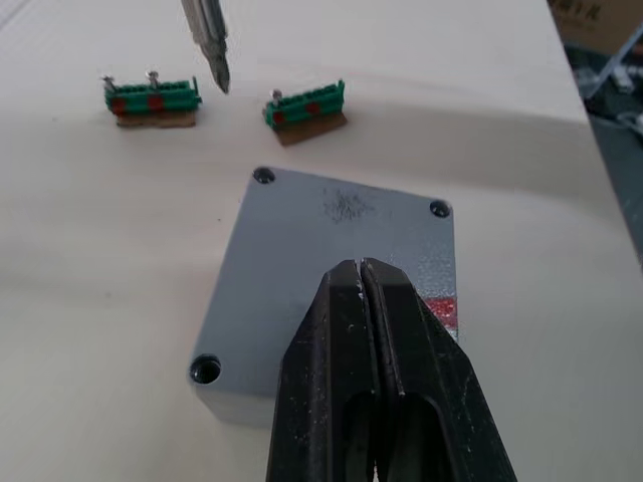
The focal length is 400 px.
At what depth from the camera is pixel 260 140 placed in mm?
215

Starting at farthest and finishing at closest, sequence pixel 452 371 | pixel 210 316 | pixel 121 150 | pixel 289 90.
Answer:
pixel 289 90 → pixel 121 150 → pixel 210 316 → pixel 452 371

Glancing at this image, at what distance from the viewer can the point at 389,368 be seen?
2.41 inches

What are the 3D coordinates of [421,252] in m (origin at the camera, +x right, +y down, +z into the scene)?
(0.031, 0.003, 0.124)

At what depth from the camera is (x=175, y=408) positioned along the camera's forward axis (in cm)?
13.9

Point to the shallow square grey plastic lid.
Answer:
(332, 261)

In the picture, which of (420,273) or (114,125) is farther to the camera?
(114,125)

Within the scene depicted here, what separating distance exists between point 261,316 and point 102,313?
0.09 metres

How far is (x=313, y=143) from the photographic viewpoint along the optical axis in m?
0.22

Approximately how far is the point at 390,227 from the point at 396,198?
13 mm

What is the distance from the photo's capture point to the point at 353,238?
0.404 feet

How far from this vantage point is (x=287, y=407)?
0.188ft

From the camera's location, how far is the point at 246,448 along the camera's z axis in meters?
0.14

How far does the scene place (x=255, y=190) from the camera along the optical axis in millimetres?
129

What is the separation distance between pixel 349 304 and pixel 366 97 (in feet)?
0.66

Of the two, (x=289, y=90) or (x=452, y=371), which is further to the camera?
(x=289, y=90)

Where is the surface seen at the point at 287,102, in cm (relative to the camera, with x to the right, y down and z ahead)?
(-1.8, -7.5, 21.1)

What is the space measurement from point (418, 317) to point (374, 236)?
0.06 metres
